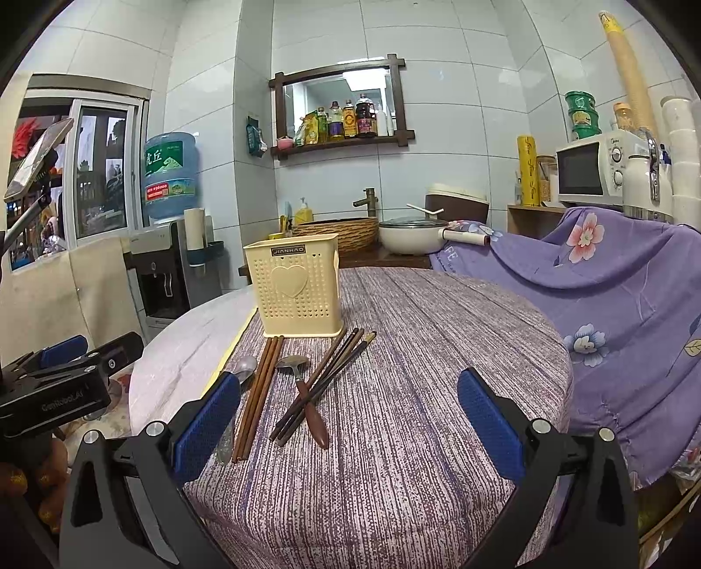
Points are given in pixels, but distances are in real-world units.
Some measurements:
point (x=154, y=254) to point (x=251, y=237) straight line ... 47 cm
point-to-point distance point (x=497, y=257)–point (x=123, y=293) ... 152 cm
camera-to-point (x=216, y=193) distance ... 106 cm
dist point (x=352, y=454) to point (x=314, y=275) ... 26 cm
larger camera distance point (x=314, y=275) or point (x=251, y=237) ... point (x=251, y=237)
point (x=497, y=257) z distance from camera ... 80 cm
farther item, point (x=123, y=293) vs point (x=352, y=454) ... point (x=123, y=293)
